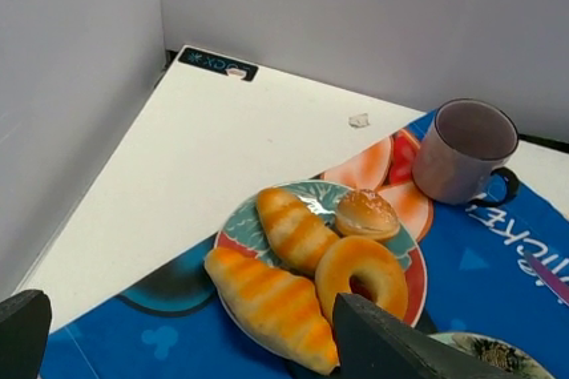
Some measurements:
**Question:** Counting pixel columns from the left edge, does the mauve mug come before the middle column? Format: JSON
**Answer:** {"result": "no"}

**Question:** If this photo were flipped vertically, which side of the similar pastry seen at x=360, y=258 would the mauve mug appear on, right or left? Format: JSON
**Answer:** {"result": "right"}

